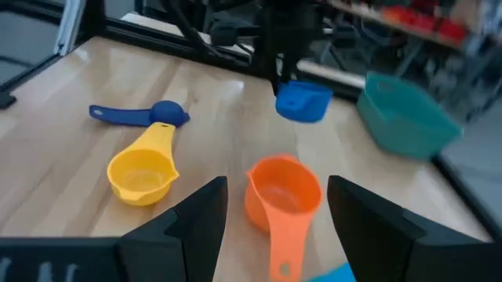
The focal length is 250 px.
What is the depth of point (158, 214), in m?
0.266
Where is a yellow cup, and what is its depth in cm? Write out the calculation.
Position in the image: (142, 172)
Edges: (116, 195), (171, 148)
Apparent size = sqrt((171 - 116)^2 + (195 - 148)^2) = 72 px
True size ≈ 7.8 cm
Distance = focal length * true size / apparent size = 250 * 7.8 / 72 = 27.1 cm
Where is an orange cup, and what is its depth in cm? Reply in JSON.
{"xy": [283, 191], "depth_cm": 32.5}
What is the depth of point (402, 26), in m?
2.783
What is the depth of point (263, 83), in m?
0.561
